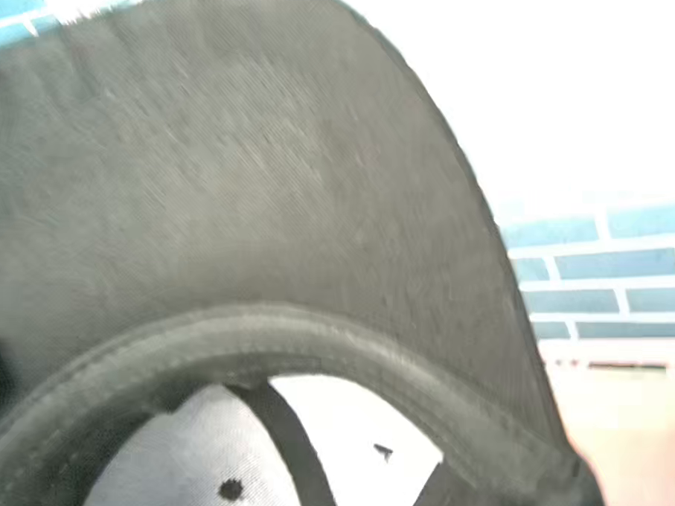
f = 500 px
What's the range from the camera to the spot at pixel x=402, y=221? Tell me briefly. Depth: 11.2 centimeters.
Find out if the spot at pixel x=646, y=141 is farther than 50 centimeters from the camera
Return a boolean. False
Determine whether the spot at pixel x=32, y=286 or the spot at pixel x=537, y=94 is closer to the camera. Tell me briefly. The spot at pixel x=32, y=286 is closer.
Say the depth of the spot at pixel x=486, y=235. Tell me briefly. Around 10.5 centimeters.
